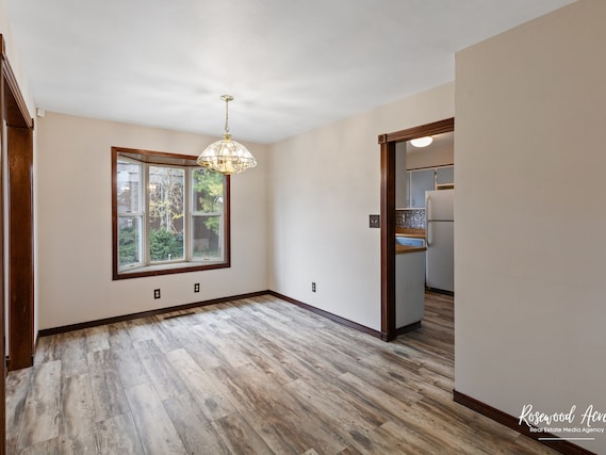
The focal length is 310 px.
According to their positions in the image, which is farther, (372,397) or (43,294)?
(43,294)

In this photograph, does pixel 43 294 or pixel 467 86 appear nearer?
pixel 467 86

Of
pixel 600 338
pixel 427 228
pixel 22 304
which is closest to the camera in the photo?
pixel 600 338

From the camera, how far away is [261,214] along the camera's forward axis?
5.06 meters

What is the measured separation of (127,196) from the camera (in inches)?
160

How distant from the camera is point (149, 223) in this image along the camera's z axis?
4299 millimetres

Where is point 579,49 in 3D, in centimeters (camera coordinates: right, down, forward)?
(148, -95, 172)

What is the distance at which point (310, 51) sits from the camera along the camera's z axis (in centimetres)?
221

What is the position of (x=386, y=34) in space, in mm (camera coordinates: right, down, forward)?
(529, -1235, 2025)

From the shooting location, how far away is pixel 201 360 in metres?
2.84

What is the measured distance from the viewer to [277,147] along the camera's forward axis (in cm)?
489

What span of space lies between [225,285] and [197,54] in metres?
3.24

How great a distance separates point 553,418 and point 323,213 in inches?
111

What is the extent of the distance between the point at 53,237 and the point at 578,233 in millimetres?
4530

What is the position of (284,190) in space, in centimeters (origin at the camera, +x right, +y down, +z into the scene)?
(-28, -56, 474)

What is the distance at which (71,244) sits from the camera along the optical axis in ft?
11.4

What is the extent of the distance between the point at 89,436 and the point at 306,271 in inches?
115

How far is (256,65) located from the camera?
239cm

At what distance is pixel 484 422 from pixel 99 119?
15.2 ft

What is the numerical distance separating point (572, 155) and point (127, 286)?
14.3 feet

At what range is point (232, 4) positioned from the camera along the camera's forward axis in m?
1.71

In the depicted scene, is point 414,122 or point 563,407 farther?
point 414,122

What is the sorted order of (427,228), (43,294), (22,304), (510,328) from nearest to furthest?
1. (510,328)
2. (22,304)
3. (43,294)
4. (427,228)
